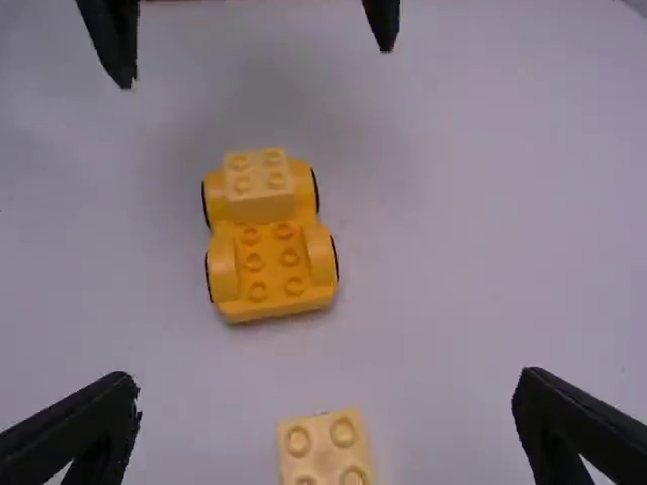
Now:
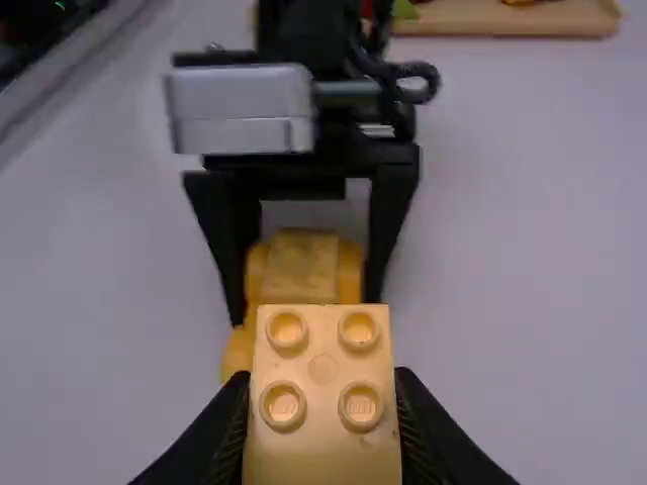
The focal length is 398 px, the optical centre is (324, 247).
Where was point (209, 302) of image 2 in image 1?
[180, 240]
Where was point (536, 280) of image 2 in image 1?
[454, 169]
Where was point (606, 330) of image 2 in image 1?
[512, 193]
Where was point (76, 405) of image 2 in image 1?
[71, 359]
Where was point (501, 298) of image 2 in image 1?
[433, 186]
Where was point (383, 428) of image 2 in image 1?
moved
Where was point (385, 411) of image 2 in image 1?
moved
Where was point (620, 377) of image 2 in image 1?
[529, 221]
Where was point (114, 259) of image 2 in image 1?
[58, 224]
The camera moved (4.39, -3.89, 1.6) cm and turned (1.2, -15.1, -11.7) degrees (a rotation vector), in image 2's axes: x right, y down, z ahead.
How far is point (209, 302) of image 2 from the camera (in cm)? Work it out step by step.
In image 1: (180, 240)
Lens distortion: small
With the camera's turn undone = (180, 240) rotated by (-1.2, 15.1, 11.7) degrees = (293, 231)
Parallax in x = 293 − 209 = 84 px
Pixels from centre = 293 − 324 = -31 px
Depth = (focal length × move right − pixels from centre × move ahead) ÷ parallax = (398 × 4.39 − (-31) × 1.6) ÷ 84 = (1747.22 − (-49.6)) ÷ 84 = 1796.82 ÷ 84 = 21.4 cm
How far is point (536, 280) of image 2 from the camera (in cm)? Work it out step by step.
In image 1: (454, 169)
Lens distortion: small
With the camera's turn undone = (454, 169) rotated by (-1.2, 15.1, 11.7) degrees = (598, 211)
Parallax in y = 211 − 280 = -69 px
Pixels from centre = 211 − 247 = -36 px
Depth = (focal length × move down − pixels from centre × move ahead) ÷ parallax = (398 × (-3.89) − (-36) × 1.6) ÷ (-69) = (-1548.22 − (-57.6)) ÷ (-69) = -1490.62 ÷ (-69) = 21.6 cm
